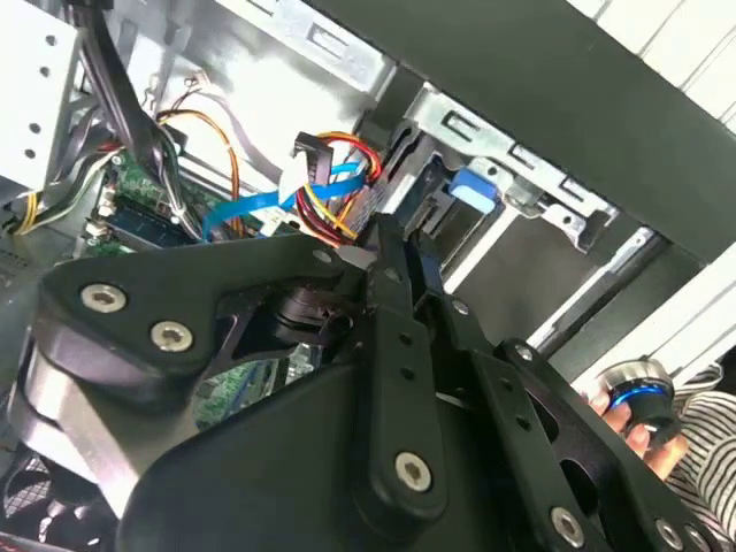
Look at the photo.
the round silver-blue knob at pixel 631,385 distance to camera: 40.7 centimetres
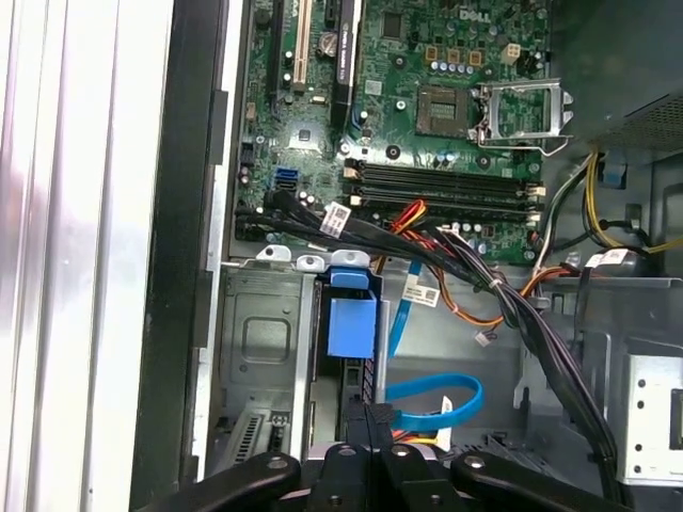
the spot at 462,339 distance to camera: 35.4 centimetres
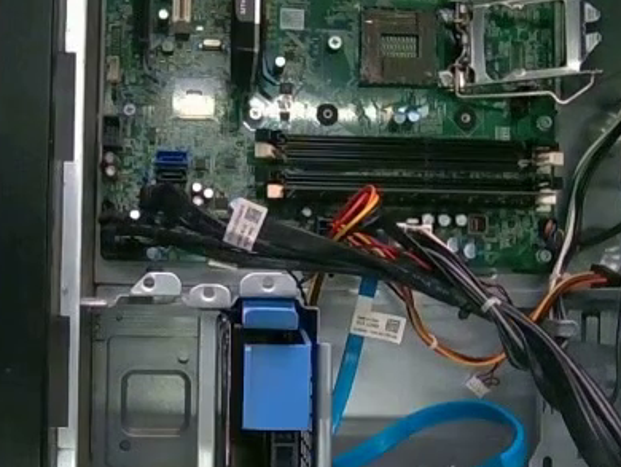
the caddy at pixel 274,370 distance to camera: 19.2 centimetres
